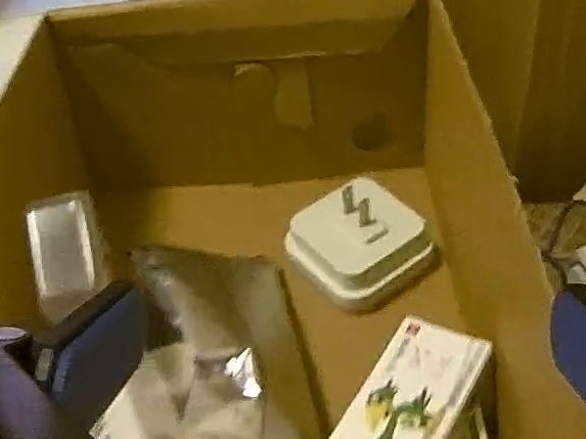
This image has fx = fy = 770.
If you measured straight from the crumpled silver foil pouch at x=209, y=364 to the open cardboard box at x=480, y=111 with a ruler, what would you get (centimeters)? Straight line: 14.6 centimetres.
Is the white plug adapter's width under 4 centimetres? no
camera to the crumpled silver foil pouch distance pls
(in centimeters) About 28.2 centimetres from the camera.
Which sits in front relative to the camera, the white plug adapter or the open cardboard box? Looks like the open cardboard box.
